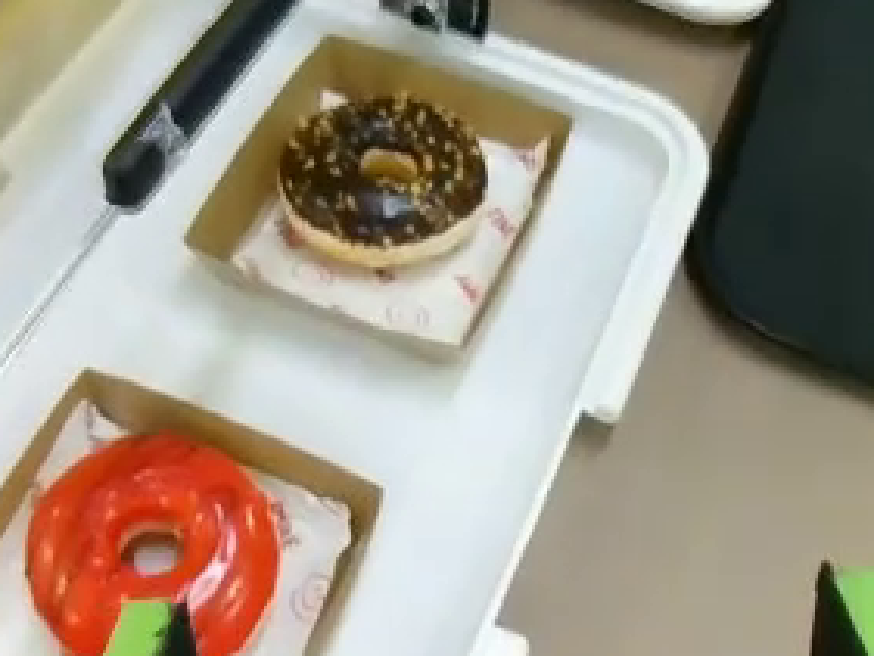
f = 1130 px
Which of the red donut at pixel x=132, y=489 or the chocolate donut at pixel x=381, y=175 would come nearer the other if slid leftward in the camera's view?
=> the chocolate donut
If the red donut at pixel x=132, y=489 got shoved toward the chocolate donut at pixel x=381, y=175, would it move to the right from the camera's view?
=> yes
